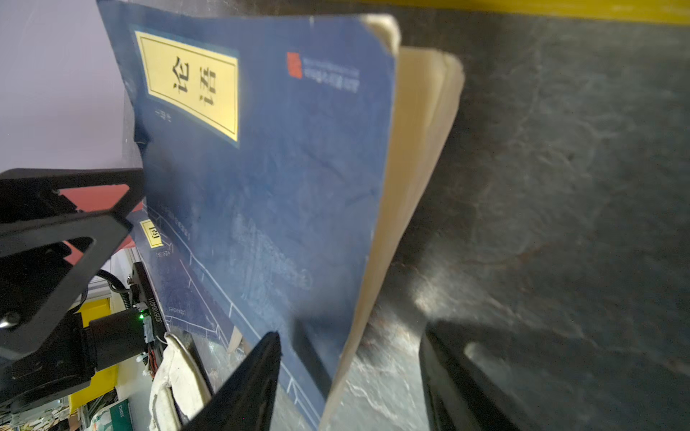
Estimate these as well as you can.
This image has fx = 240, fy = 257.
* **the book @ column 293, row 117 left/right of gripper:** Left.
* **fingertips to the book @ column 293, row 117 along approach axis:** 0.7 inches.
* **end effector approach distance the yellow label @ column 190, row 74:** 2.7 inches.
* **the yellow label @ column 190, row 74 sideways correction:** Left: 2.9 inches.
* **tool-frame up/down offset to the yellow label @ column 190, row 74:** Up: 3.5 inches.
